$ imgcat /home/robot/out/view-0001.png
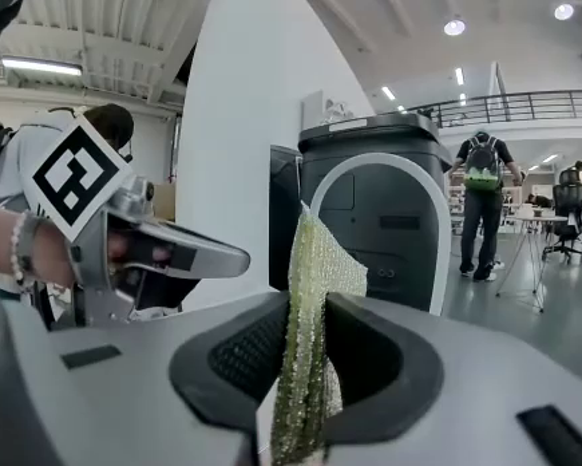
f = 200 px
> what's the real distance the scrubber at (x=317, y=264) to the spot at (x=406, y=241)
55.5 centimetres
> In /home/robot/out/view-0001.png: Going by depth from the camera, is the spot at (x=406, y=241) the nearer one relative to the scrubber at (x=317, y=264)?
No
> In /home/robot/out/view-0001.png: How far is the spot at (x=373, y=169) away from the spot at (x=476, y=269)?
191.9 centimetres
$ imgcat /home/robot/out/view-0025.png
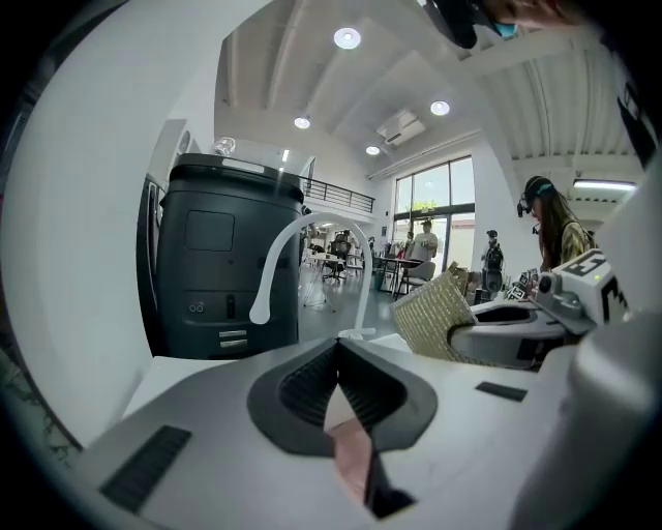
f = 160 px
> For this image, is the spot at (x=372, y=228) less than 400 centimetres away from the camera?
No
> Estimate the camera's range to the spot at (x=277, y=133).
407.9 centimetres
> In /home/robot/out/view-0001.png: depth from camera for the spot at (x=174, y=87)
228.1 centimetres
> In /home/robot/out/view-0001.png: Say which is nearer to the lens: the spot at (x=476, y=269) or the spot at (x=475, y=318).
The spot at (x=475, y=318)
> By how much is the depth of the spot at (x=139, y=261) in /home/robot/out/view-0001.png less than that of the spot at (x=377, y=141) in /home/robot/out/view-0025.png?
463.1 centimetres
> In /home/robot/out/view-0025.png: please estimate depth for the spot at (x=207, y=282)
43.1 centimetres
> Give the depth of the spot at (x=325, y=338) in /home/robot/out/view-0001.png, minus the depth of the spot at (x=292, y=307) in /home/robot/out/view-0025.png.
-52.4 centimetres
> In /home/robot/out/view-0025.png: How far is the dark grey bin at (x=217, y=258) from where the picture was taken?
44.3 centimetres
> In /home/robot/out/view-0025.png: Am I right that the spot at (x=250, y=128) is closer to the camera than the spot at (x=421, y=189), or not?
Yes
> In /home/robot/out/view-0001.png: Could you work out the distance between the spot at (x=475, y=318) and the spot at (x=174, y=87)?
424.4 centimetres
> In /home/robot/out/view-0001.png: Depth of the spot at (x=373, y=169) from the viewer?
57.8 centimetres
